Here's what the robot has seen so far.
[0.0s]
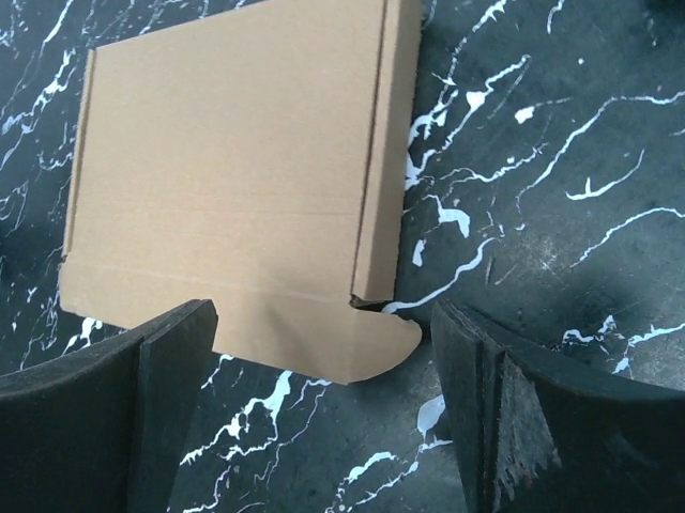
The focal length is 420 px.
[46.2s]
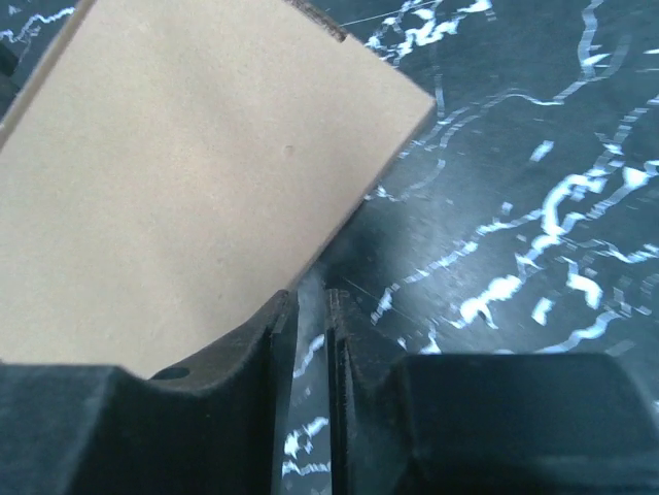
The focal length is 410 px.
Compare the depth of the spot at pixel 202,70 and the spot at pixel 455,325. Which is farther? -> the spot at pixel 455,325
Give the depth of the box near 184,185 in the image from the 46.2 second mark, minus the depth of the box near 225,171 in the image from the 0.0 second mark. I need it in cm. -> -3.4 cm
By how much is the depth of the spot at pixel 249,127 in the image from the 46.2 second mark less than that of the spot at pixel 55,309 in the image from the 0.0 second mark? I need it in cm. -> 15.4 cm
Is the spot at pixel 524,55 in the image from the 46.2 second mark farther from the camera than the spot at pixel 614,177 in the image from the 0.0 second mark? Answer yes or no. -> yes
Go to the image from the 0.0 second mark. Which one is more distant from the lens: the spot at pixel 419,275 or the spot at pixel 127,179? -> the spot at pixel 127,179
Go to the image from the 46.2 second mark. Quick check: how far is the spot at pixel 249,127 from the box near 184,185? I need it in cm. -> around 3.4 cm
